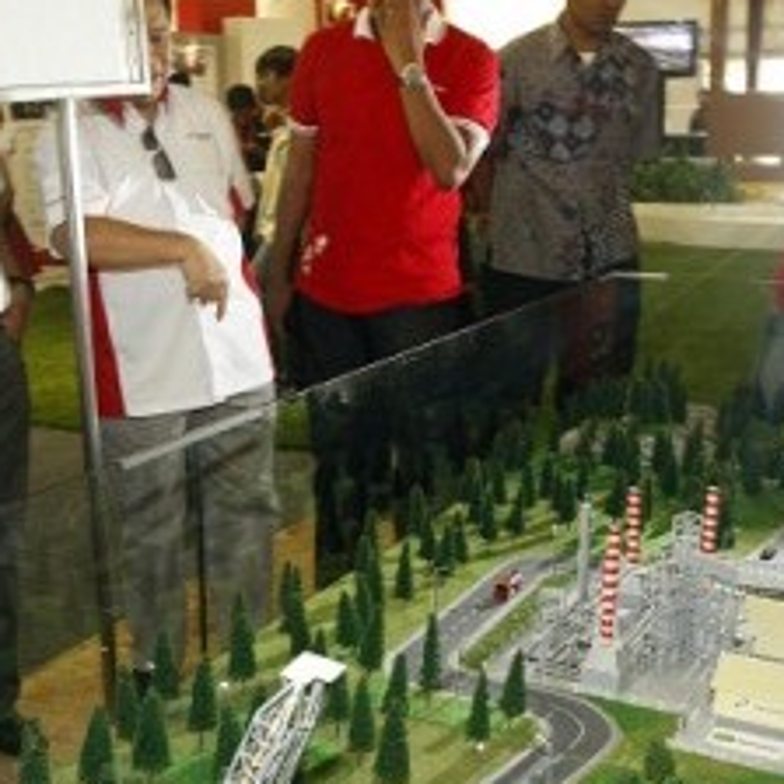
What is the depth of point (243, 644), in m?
2.609
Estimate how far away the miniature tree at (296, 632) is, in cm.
273.8
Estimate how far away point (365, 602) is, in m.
2.834
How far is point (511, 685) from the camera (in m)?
2.549
